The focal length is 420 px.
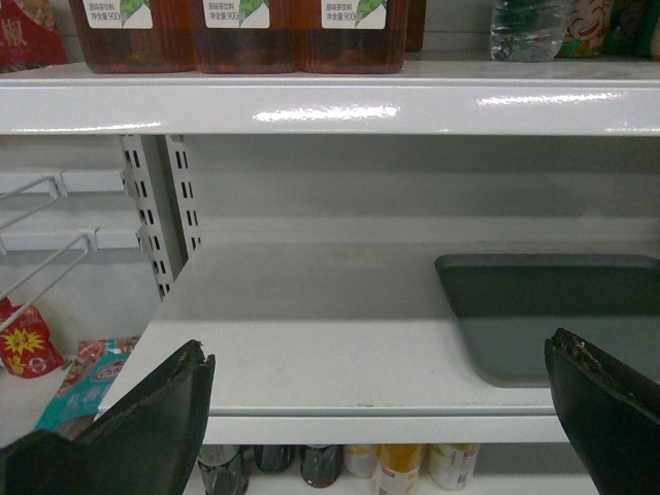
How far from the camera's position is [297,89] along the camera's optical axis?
257 millimetres

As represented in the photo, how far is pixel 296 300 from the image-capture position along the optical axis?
0.546 metres

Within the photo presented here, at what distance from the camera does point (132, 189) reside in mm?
614

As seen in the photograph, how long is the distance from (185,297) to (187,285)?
0.091 feet

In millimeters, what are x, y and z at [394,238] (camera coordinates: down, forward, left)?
(-29, 668, -88)

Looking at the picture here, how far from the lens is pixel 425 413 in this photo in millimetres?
399

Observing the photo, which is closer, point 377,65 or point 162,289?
point 377,65

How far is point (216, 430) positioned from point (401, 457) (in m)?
0.262

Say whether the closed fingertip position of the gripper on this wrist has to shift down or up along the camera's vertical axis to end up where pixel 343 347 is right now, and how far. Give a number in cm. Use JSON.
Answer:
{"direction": "down", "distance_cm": 7.9}

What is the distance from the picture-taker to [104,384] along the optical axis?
2.177 feet

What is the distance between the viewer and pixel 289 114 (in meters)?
0.267

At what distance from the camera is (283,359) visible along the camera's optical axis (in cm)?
45.4

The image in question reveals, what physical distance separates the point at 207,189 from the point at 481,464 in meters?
0.597

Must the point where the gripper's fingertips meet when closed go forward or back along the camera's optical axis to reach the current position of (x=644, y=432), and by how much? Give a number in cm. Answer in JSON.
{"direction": "back", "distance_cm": 2.6}

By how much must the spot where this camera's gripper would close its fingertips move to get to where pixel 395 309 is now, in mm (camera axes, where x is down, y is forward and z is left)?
(45, 429, -62)

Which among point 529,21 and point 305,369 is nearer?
point 529,21

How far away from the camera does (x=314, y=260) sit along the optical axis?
628mm

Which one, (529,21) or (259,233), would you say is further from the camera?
(259,233)

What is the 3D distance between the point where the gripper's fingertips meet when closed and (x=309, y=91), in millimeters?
203

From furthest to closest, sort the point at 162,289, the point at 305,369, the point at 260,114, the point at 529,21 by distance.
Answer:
the point at 162,289 > the point at 305,369 > the point at 529,21 > the point at 260,114

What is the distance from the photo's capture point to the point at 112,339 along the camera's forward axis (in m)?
0.756

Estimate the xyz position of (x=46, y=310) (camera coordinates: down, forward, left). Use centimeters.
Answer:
(9.4, 71.1, 50.1)

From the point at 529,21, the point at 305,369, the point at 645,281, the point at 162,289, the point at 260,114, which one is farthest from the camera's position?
the point at 162,289

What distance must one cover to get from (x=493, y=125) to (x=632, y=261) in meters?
0.494

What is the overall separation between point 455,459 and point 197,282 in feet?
1.433

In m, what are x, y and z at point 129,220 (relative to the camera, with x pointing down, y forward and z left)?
(-0.056, 0.642, 0.324)

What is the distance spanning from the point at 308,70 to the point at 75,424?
0.612 meters
